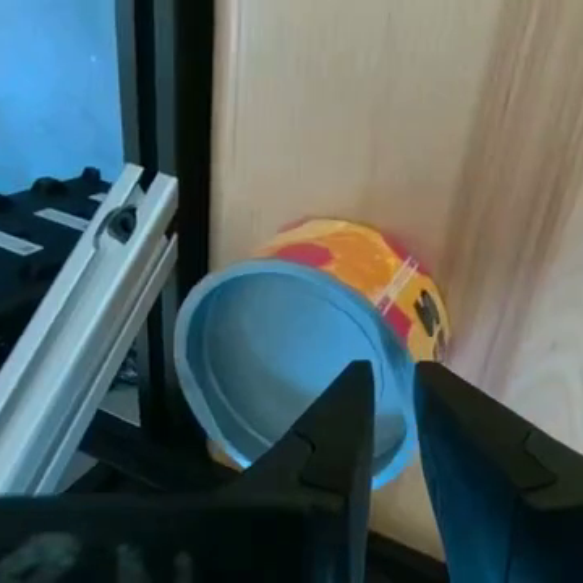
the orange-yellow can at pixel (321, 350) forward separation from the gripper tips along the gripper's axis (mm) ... 19
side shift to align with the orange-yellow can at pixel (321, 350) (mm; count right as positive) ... -18
